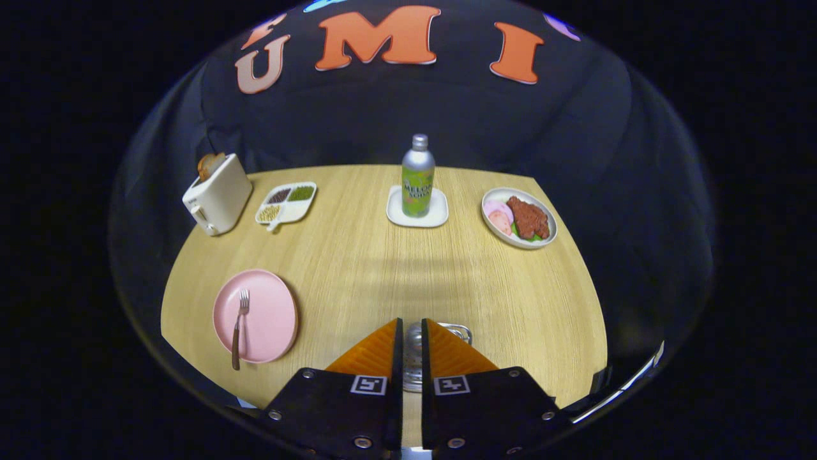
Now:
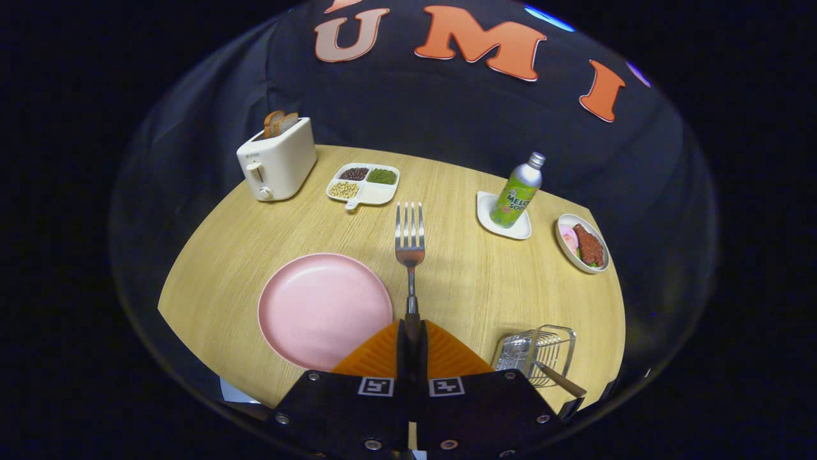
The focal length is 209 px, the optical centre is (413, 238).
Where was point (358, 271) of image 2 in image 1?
[272, 283]
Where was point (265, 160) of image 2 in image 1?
[203, 202]
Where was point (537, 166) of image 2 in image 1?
[422, 148]
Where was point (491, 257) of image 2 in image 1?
[399, 250]
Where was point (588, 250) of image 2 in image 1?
[526, 223]
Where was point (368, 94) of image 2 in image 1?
[285, 117]
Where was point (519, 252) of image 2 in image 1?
[434, 240]
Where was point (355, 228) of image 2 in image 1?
[277, 245]
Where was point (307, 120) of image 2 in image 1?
[234, 156]
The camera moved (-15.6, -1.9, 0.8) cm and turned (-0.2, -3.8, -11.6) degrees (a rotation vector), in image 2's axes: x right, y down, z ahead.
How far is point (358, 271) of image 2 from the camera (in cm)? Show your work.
Match in image 1: (272, 283)
Lens distortion: too large to triangulate
Depth ≈ 31.9 cm
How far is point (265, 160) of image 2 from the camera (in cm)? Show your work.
Match in image 1: (203, 202)
Lens distortion: too large to triangulate
Depth ≈ 31.6 cm
